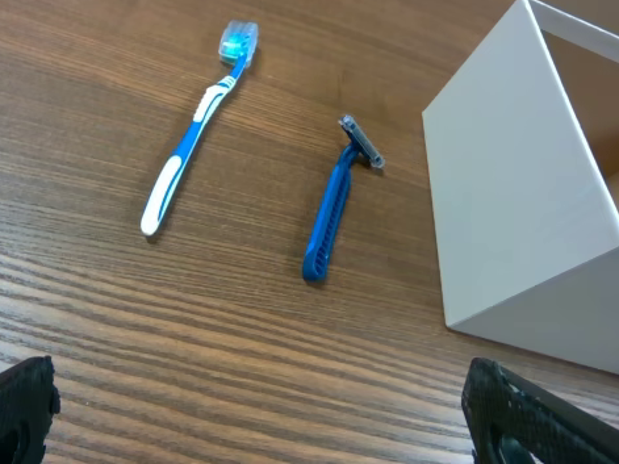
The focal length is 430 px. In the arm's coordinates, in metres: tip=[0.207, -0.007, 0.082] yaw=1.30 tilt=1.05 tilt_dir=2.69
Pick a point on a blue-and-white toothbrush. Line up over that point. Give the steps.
Blue-and-white toothbrush: pixel (193, 137)
Where the gripper would land: (187, 432)
Gap right in the picture ≈ -0.013 m
Gap up in the picture ≈ 0.152 m
Picture right, in the arm's axes = (cos(yaw), sin(yaw)) = (cos(1.30), sin(1.30)) = (0.267, 0.964)
Picture up, in the arm's axes = (-sin(yaw), cos(yaw)) = (-0.964, 0.267)
Move = gap right * picture right + gap up * picture up = -0.013 * (0.267, 0.964) + 0.152 * (-0.964, 0.267) = (-0.150, 0.028) m
New position = tip + move = (0.207, -0.007) + (-0.150, 0.028) = (0.057, 0.021) m
Distance to move = sqrt((-0.150)^2 + 0.028^2) = 0.153 m
Lined up already (within 0.02 m)? 0.153 >= 0.02, so no
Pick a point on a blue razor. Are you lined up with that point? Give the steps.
Blue razor: pixel (334, 208)
Where the gripper would land: (187, 432)
Gap right in the picture ≈ 0.073 m
Gap up in the picture ≈ 0.122 m
Picture right, in the arm's axes = (cos(yaw), sin(yaw)) = (cos(1.30), sin(1.30)) = (0.267, 0.964)
Picture up, in the arm's axes = (-sin(yaw), cos(yaw)) = (-0.964, 0.267)
Move = gap right * picture right + gap up * picture up = 0.073 * (0.267, 0.964) + 0.122 * (-0.964, 0.267) = (-0.098, 0.103) m
New position = tip + move = (0.207, -0.007) + (-0.098, 0.103) = (0.109, 0.096) m
Distance to move = sqrt((-0.098)^2 + 0.103^2) = 0.142 m
Lined up (within 0.02 m)? 0.142 >= 0.02, so no
